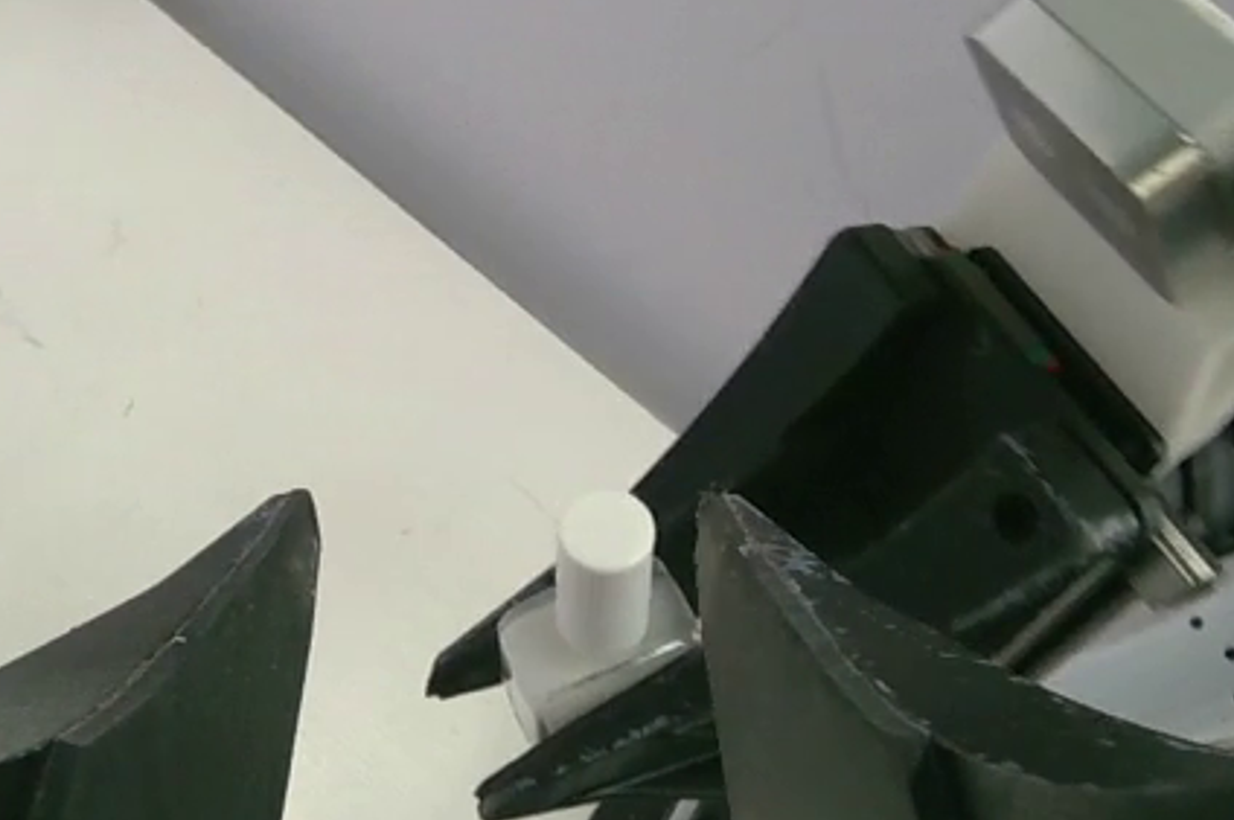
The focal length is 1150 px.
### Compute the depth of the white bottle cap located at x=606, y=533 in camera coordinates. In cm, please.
about 19.3 centimetres

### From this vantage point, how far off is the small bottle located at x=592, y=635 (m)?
about 0.204 metres

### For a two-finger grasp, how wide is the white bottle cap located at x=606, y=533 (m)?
about 0.016 metres

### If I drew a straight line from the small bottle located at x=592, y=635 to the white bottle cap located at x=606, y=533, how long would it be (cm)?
about 2.2 centimetres

